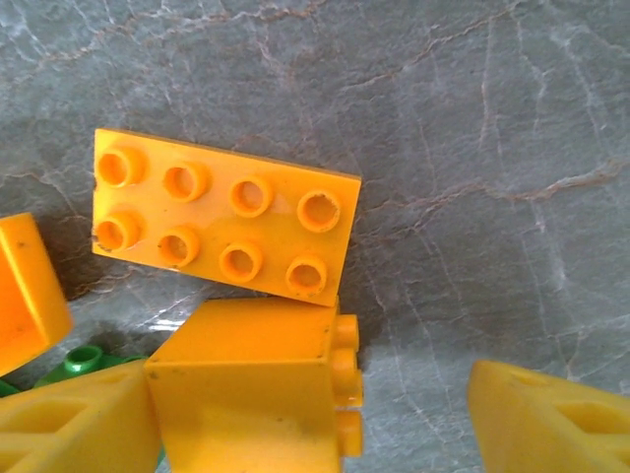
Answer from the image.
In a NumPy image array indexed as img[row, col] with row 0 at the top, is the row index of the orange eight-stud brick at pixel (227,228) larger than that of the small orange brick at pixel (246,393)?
no
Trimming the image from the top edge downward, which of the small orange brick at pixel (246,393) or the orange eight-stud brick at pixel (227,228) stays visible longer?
the small orange brick
